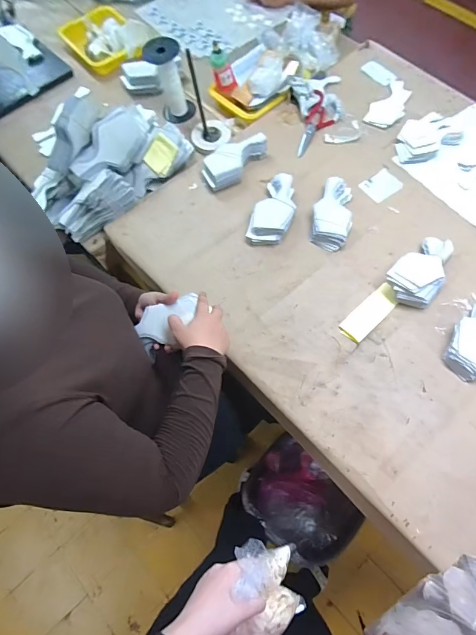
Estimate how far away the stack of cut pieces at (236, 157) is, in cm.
94.8
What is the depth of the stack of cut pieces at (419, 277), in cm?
81.7
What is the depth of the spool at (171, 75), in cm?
102.1
